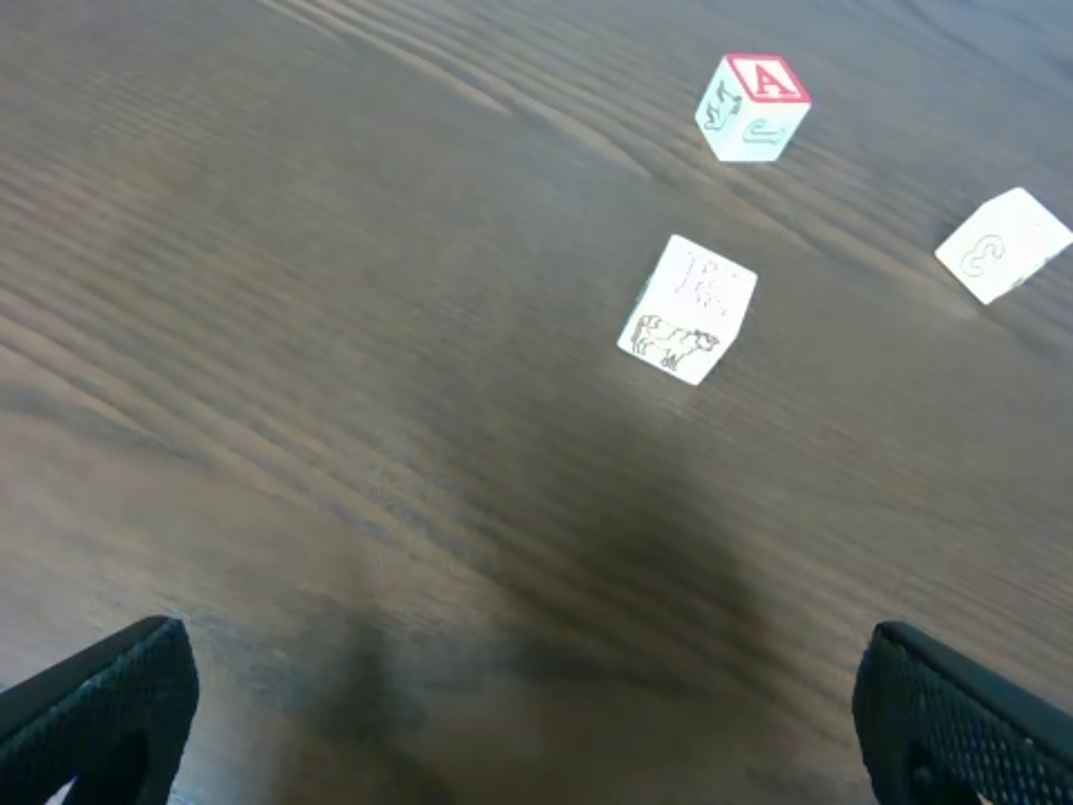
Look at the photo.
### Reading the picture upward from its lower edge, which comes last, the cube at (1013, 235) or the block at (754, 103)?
the block

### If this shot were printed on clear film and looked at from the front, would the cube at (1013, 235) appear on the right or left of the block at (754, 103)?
right

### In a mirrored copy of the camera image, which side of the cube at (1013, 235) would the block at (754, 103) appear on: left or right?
right

